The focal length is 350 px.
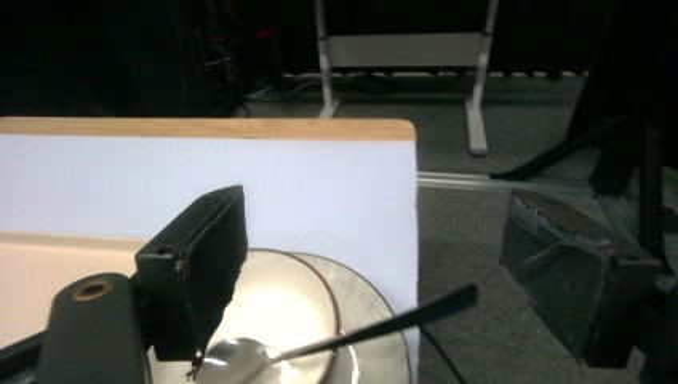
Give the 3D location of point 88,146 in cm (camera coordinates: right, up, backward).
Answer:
(-36.8, 6.8, -50.9)

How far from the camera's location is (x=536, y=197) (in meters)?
0.083

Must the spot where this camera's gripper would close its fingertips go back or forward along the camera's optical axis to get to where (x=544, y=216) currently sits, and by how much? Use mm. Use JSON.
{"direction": "back", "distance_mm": 35}

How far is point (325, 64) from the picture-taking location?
1.693 m

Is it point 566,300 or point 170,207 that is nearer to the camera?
point 566,300

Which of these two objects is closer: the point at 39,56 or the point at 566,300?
the point at 566,300

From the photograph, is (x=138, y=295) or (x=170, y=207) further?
(x=170, y=207)

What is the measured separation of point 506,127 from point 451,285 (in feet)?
3.153

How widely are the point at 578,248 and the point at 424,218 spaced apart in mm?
1180

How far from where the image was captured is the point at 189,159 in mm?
459

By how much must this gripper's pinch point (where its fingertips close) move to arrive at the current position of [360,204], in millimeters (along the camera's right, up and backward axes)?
(15, -4, -253)

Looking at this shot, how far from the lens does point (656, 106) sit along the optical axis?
992 mm

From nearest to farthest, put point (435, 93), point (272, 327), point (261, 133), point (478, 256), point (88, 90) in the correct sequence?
point (272, 327)
point (261, 133)
point (478, 256)
point (88, 90)
point (435, 93)

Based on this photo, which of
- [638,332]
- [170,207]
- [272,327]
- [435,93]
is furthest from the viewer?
[435,93]

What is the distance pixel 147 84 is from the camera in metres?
1.446

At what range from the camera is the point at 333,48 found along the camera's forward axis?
1669 millimetres

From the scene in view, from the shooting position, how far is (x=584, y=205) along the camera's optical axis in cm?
119.5

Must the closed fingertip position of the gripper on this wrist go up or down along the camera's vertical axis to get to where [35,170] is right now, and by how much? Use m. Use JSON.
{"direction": "up", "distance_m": 0.039}

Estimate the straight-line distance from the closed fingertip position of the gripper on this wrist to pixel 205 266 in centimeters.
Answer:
5.3

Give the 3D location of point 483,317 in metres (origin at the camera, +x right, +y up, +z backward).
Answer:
(0.390, -0.333, -0.922)

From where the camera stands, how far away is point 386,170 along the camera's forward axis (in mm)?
409

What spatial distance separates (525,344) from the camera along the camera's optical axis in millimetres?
860

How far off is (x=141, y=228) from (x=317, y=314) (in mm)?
257

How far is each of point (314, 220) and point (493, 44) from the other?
1912 millimetres

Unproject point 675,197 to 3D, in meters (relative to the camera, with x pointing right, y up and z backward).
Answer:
(1.183, -0.017, -1.208)

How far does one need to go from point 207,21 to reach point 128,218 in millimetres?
1830

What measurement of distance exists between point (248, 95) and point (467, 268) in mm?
1622
